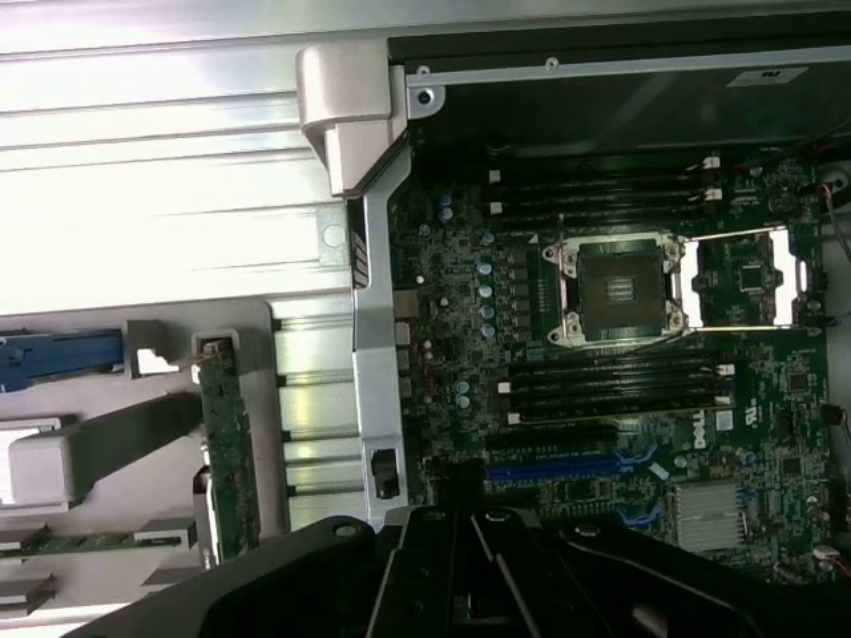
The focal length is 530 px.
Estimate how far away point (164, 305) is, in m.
0.366
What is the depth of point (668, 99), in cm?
26.3
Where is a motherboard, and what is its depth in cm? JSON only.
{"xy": [613, 348], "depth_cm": 35.3}
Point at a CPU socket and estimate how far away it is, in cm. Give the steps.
Position in the image: (618, 282)
Endpoints: (558, 293), (678, 286)
Apparent span = sqrt((678 - 558)^2 + (293 - 286)^2) = 120 px
Physical span ≈ 8.0 cm
Distance = focal length * physical span / apparent span = 530 * 8.0 / 120 = 35.3 cm
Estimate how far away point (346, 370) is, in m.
0.371
